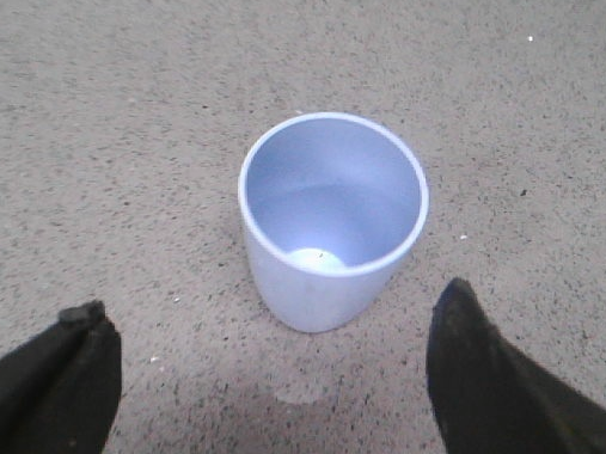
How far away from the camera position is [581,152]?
393 millimetres

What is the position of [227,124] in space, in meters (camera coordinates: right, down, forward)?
(-0.050, -0.068, 0.387)

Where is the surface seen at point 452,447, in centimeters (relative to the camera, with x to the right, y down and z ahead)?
(2.6, 3.8, 10.4)

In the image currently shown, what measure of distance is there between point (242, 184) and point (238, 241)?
10.9cm

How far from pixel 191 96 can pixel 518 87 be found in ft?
0.751

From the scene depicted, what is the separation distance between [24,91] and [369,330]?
0.904ft

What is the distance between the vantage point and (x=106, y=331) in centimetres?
10.0

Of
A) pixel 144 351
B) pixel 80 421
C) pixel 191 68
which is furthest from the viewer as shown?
pixel 191 68

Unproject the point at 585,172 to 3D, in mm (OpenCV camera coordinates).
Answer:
(181, -35, 384)

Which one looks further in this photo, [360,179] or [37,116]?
[37,116]

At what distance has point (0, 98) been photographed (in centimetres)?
38.4

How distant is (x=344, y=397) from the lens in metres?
0.303

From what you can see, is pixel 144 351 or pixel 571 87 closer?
pixel 144 351

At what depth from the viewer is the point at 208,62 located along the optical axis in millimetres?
413

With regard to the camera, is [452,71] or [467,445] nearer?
[467,445]

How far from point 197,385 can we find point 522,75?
12.21 inches

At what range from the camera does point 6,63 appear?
400mm

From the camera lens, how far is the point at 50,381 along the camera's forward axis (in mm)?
85

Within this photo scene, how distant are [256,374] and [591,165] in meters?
0.254

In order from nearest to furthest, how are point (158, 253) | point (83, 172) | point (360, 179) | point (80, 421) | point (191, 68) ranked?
point (80, 421) → point (360, 179) → point (158, 253) → point (83, 172) → point (191, 68)

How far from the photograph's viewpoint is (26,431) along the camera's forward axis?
79mm

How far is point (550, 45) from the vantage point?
44.3 cm

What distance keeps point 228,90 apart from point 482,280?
0.207m
